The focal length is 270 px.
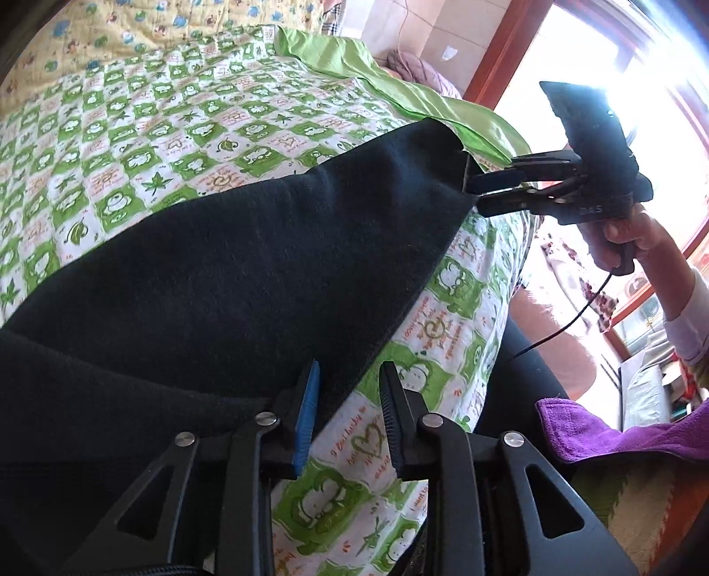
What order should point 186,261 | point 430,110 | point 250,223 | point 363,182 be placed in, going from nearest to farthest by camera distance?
point 186,261 < point 250,223 < point 363,182 < point 430,110

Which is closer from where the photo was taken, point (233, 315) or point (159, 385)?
point (159, 385)

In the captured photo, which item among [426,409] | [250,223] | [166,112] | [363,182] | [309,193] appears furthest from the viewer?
[166,112]

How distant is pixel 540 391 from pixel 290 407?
33.2cm

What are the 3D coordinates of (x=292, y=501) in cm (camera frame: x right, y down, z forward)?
(-2.6, 9.3, 9.7)

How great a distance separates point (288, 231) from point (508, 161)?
405 mm

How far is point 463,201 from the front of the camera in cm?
21.6

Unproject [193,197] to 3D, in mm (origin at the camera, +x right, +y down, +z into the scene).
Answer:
(-119, -77, 174)

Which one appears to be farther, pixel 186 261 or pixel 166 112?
pixel 166 112

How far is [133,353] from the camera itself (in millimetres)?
96

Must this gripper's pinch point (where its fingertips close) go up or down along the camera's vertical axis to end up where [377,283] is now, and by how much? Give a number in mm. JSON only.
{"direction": "up", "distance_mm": 43}

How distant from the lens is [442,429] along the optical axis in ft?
0.23

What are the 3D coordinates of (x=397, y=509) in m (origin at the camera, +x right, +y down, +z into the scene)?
(0.025, 0.106, 0.105)

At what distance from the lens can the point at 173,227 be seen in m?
0.12

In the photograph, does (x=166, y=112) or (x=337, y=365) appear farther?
(x=166, y=112)

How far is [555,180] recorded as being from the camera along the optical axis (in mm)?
183

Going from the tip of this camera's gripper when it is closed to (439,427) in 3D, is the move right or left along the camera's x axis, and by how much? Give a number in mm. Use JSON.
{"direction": "right", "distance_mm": 27}

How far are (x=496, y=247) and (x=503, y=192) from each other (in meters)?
0.06

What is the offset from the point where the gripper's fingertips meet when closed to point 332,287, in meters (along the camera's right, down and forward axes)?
(-0.009, -0.041, 0.019)

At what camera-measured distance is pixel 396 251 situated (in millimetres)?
176

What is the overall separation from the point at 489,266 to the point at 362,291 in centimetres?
12.3

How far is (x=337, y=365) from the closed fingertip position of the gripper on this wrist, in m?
0.006

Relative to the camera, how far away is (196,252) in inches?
4.79

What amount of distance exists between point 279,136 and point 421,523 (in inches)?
13.19

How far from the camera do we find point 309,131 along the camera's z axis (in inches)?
9.93

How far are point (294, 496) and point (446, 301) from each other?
14.9cm

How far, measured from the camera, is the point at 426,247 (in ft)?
0.61
